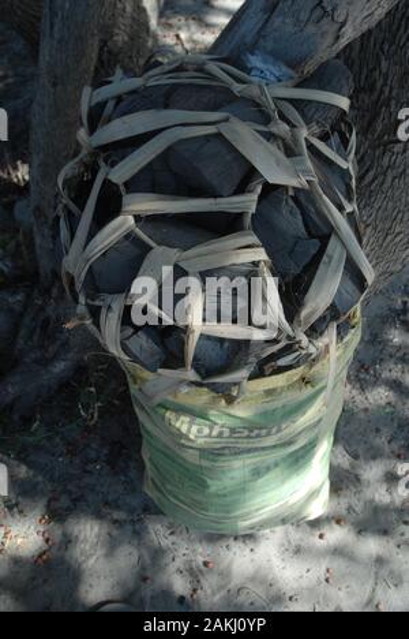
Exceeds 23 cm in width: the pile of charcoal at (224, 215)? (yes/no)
yes
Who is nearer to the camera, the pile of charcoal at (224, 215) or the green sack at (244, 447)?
the pile of charcoal
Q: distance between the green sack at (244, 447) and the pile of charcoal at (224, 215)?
54 cm
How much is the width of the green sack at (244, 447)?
41 cm
